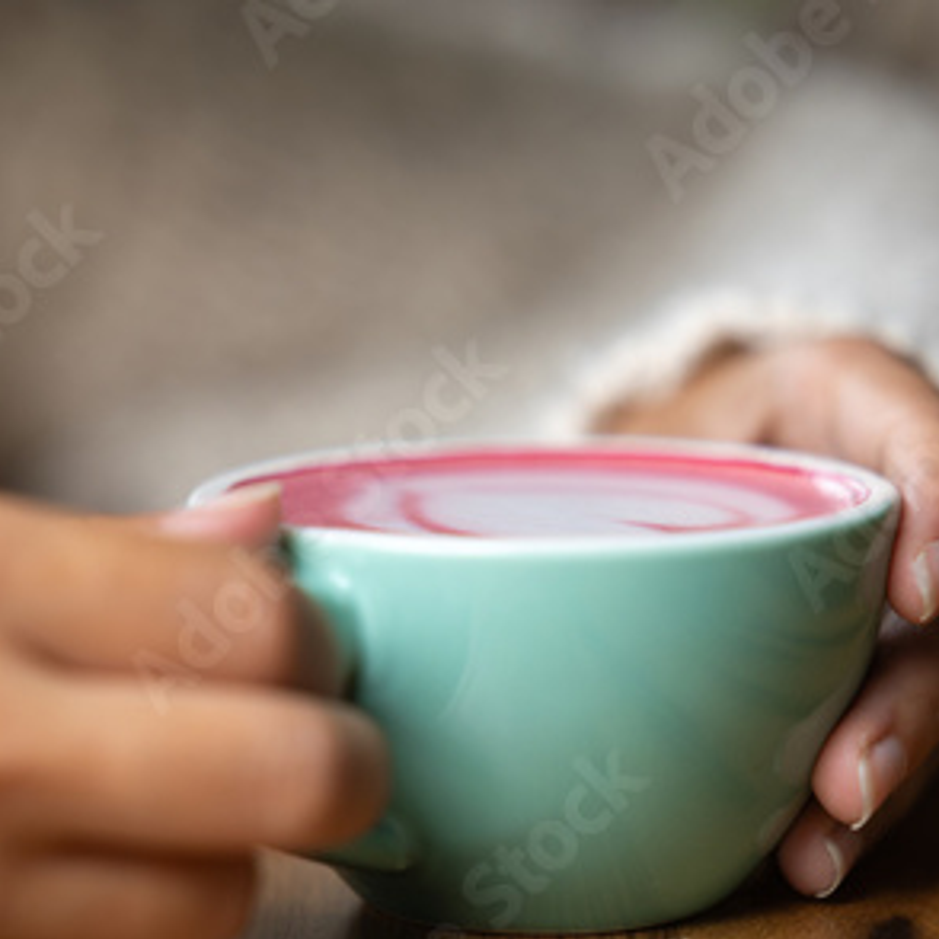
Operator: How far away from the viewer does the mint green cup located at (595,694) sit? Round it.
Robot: 37 centimetres
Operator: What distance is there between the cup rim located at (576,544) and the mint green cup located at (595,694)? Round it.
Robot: 2 centimetres
